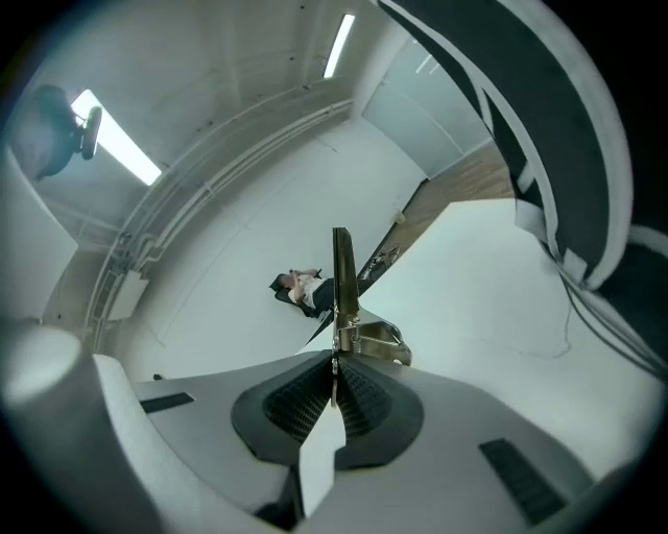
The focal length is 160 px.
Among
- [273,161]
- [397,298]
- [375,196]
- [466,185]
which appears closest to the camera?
[397,298]

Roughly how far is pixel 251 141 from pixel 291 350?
3.700 metres

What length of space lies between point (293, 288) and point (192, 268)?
1.707 meters

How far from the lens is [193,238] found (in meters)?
2.009

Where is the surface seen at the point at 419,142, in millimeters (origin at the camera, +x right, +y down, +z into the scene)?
(1932, -2907, 2763)

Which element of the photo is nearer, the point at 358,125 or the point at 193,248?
the point at 193,248

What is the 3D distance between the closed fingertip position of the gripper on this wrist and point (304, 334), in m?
2.573

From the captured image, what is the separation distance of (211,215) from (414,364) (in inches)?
119.98

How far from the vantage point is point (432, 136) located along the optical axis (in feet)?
7.999

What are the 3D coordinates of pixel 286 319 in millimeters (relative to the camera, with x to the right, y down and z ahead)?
(-755, 795, 2366)

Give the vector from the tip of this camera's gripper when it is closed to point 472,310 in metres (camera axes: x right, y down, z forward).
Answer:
(0.201, 0.005, 0.070)

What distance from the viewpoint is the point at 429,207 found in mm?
2408

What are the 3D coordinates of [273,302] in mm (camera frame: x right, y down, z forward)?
(-940, 524, 2334)

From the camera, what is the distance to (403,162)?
3.367 m

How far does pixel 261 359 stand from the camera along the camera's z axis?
2191mm

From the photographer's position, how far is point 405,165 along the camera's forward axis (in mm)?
3378

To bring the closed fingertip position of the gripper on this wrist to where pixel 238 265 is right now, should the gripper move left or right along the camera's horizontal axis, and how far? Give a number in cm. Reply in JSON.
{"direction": "left", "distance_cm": 147.5}

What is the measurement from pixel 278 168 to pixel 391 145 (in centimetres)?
294.6

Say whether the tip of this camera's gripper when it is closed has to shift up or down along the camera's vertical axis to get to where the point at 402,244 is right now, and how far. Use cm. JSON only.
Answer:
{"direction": "up", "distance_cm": 45.0}

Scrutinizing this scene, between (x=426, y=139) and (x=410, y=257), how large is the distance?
401.6cm

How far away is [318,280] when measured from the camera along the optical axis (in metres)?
2.153

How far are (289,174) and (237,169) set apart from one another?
0.929 metres

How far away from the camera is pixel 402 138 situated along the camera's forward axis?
9.623 feet

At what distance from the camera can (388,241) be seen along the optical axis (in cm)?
291.6

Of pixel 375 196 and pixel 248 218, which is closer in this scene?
pixel 248 218

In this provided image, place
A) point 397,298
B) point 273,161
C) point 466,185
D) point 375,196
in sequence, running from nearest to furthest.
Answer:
point 397,298, point 466,185, point 273,161, point 375,196

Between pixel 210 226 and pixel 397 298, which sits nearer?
pixel 397 298
